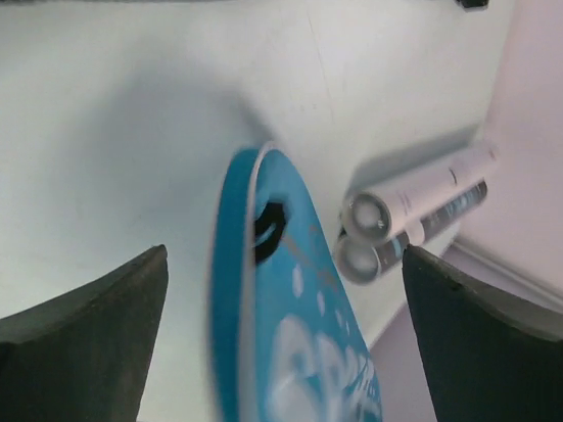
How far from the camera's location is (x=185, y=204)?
0.924 feet

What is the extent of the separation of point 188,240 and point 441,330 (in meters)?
0.222

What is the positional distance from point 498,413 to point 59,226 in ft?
0.727

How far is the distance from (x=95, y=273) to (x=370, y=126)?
30.0 centimetres

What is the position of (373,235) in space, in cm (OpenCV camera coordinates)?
(10.4, 2.8, 45.0)

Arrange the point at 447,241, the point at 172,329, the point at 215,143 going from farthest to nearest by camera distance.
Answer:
the point at 447,241 > the point at 172,329 > the point at 215,143

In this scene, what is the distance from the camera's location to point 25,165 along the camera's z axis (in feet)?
0.637

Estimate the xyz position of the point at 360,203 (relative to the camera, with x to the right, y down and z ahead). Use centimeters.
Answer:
(9.0, -0.8, 45.2)

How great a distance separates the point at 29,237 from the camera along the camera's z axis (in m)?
0.213

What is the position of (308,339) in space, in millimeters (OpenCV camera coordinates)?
(15, 74, 228)

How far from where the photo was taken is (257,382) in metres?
0.186

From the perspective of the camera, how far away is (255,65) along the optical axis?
0.268 m

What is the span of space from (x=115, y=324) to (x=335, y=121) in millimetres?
302

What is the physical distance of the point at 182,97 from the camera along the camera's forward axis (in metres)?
0.239

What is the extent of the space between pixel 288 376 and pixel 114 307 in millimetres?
129

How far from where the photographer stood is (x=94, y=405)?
0.093 metres

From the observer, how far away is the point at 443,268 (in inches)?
4.62

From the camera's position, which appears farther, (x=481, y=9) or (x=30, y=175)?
(x=481, y=9)

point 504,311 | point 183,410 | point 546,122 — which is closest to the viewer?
point 504,311

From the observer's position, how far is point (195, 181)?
27.9 cm

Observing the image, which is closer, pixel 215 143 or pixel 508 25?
pixel 215 143

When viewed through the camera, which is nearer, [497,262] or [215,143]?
[215,143]

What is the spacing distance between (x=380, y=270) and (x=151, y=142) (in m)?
0.325
